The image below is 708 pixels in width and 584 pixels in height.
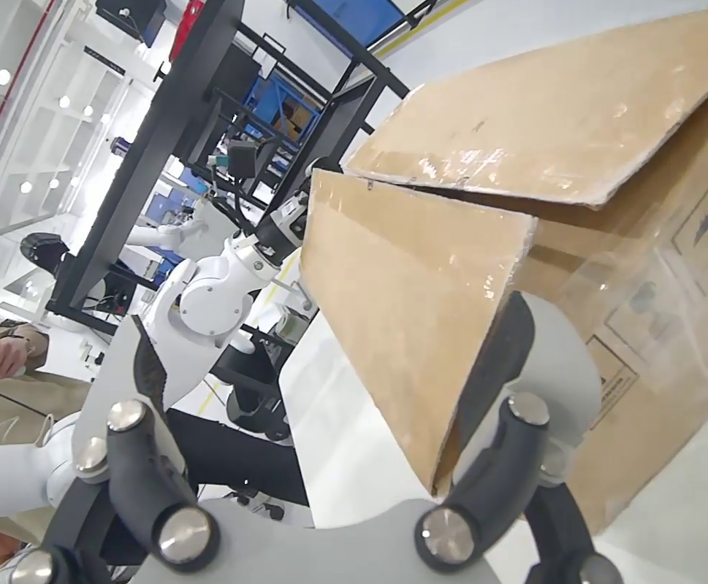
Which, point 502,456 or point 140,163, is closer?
point 502,456

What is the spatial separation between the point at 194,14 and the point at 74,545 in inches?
33.69

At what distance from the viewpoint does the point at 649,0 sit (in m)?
1.21

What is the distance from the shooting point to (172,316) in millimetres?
421

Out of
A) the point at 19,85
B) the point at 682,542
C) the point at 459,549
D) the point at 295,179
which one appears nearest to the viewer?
the point at 459,549

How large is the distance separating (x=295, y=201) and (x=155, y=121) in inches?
16.45

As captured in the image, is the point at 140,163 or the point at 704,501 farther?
the point at 140,163

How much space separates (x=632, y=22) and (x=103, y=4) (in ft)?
12.37

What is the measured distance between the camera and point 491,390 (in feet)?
0.28

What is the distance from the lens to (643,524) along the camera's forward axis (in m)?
0.21

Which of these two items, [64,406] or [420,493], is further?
[64,406]

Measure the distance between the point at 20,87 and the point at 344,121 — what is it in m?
5.08

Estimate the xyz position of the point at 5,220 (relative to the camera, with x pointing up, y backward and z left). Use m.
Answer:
(0.916, -4.227, 4.585)

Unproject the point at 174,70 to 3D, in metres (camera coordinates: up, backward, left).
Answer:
(0.407, -0.613, 0.335)

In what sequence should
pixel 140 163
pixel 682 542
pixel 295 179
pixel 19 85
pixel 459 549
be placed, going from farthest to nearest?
pixel 19 85 > pixel 295 179 > pixel 140 163 > pixel 682 542 > pixel 459 549

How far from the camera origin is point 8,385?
71.0 centimetres

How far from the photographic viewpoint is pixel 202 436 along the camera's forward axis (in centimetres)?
100.7

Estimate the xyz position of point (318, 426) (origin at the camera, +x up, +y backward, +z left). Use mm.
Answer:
(-203, -528, 54)

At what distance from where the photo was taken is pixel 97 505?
2.77 inches

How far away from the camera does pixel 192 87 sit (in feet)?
2.39

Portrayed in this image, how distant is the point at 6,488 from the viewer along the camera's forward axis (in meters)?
0.42

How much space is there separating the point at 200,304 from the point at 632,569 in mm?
432

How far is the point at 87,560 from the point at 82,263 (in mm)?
773
